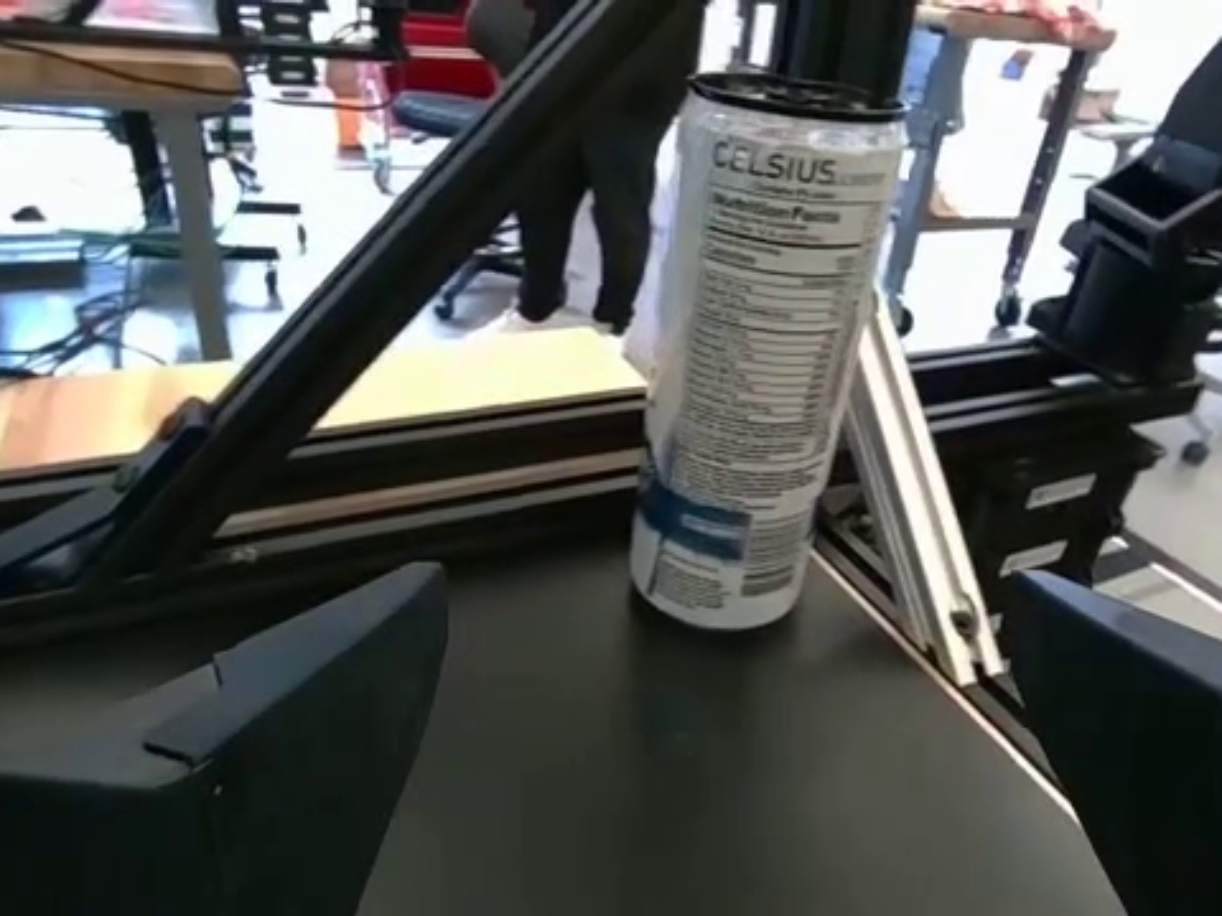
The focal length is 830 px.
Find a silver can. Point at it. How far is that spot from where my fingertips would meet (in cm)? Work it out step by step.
Where the fingertips would meet: at (728, 608), depth ≈ 11.0 cm
Silver can: at (747, 360), depth ≈ 22.0 cm
Forward = object depth − fingertip depth = 22.0 − 11.0 = 11.0 cm
Right of the fingertips ≈ 1.5 cm
Down from the fingertips ≈ -4.7 cm
Total distance = √(forward² + right² + down²) = √(11.0² + 1.5² + (-4.7)²) = 12.1 cm
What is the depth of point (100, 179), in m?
2.376
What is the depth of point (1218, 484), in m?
2.067
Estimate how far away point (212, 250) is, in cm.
151.5
